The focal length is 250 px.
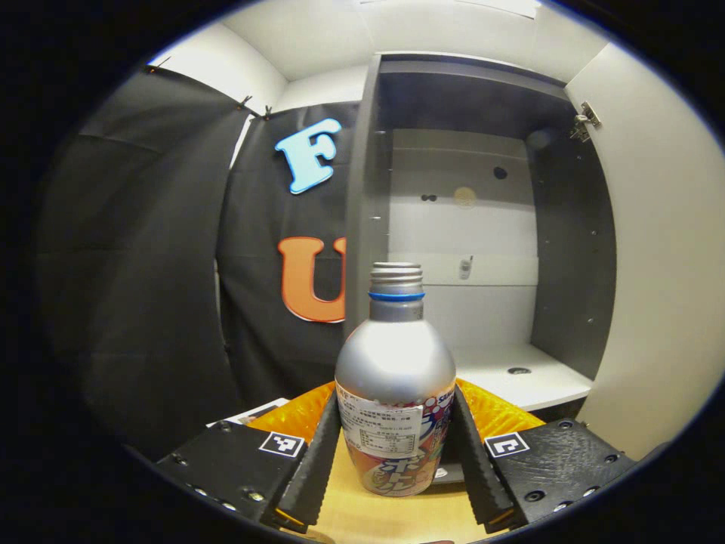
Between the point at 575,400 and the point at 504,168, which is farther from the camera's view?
the point at 504,168

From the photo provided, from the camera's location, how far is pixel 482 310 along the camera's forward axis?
1.564 feet

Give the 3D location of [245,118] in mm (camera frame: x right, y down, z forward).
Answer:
(-558, -757, 767)

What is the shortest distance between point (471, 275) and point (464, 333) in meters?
0.149

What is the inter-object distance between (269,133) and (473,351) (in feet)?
3.813

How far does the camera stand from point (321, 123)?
805 mm

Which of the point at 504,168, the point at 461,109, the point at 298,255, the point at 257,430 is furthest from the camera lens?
the point at 298,255

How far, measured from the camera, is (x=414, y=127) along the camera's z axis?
497 mm

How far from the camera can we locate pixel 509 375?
31.4cm

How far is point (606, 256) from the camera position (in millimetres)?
211

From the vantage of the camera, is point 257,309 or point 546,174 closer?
point 546,174

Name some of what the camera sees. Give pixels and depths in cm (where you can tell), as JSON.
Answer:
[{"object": "open door", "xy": [670, 287]}, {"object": "silver bottle", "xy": [394, 377], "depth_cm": 8.8}, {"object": "open cabinet", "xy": [465, 302], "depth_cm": 48.5}, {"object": "wooden table", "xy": [390, 518]}]

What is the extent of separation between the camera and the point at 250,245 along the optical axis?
30.75 inches

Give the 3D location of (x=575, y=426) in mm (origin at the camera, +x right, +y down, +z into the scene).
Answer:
(80, 72, 47)

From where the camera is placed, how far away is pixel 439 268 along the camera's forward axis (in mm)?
496

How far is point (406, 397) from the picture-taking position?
0.084 m

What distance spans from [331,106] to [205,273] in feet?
2.942

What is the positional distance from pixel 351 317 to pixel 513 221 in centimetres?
46.3
